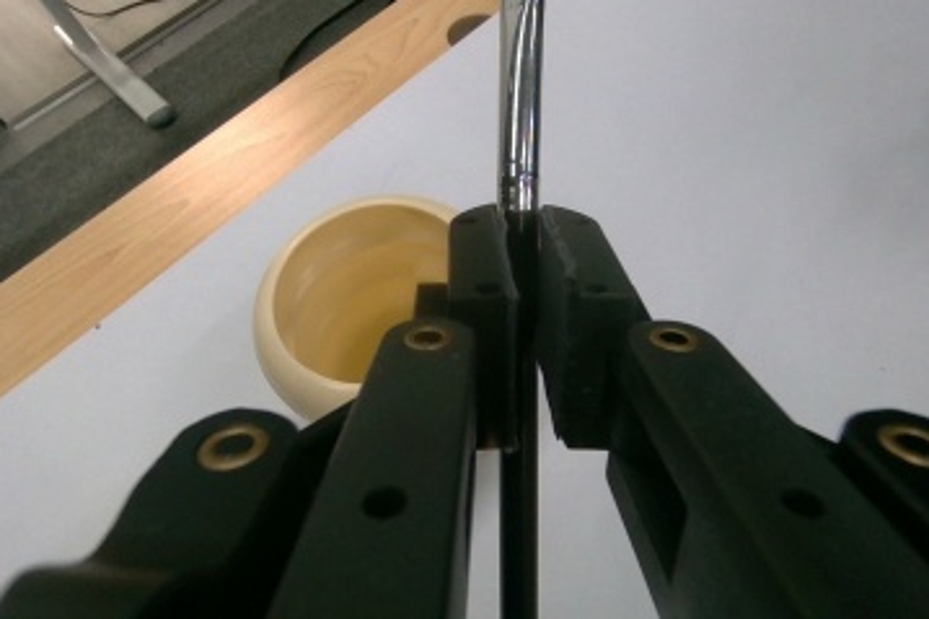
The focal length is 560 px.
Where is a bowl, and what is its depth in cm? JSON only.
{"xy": [353, 291], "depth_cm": 26.4}
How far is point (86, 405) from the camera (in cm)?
30.5
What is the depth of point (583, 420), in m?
0.09
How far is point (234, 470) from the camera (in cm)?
6.1
